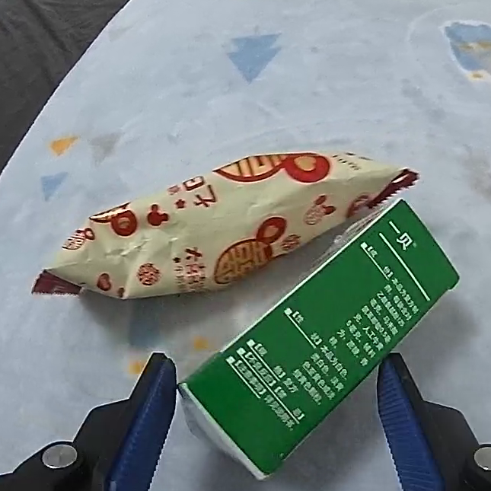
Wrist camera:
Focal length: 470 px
Say which is nearer to the lens: the green box seen at (336, 335) or the blue patterned tablecloth seen at (428, 83). Use a full sentence.
In this photo, of the green box seen at (336, 335) and the blue patterned tablecloth seen at (428, 83), the one closer to the camera is the green box.
the green box seen at (336, 335) broader than 0.01 m
yes
